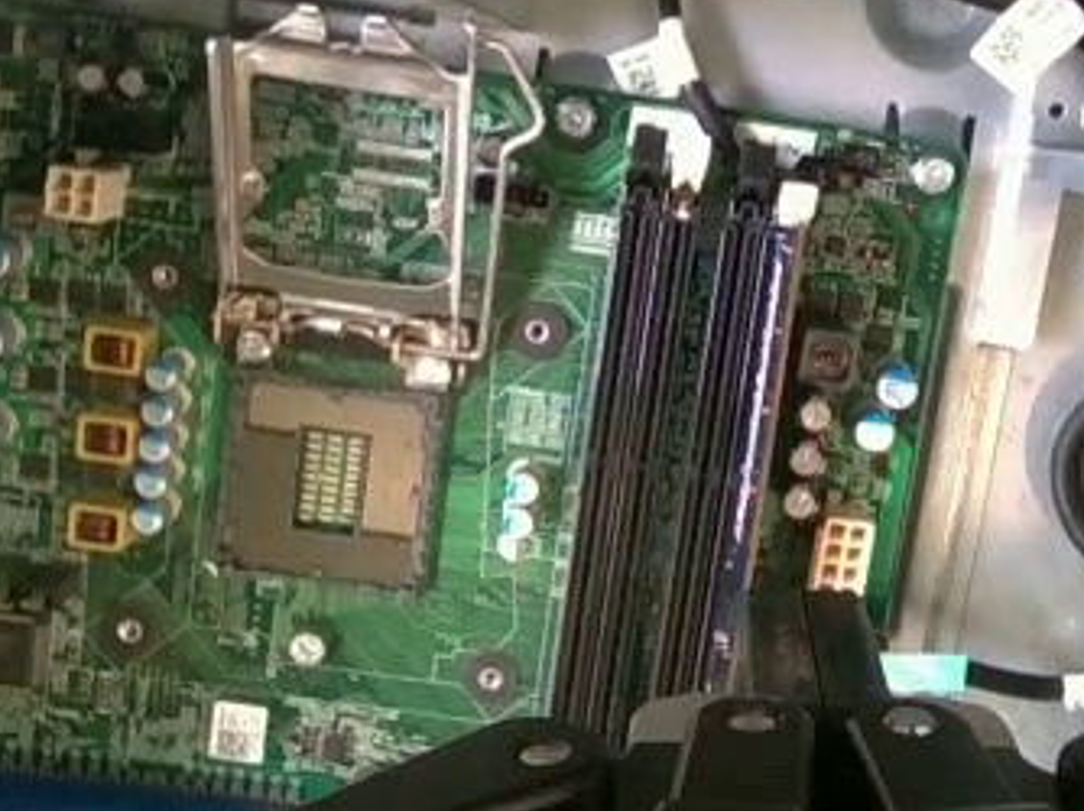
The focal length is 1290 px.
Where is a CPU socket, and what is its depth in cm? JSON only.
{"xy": [332, 462], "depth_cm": 26.0}
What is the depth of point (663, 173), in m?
0.24
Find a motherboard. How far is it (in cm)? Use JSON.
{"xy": [202, 426], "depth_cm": 25.8}
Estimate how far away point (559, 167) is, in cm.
25.4
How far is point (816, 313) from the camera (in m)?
0.26
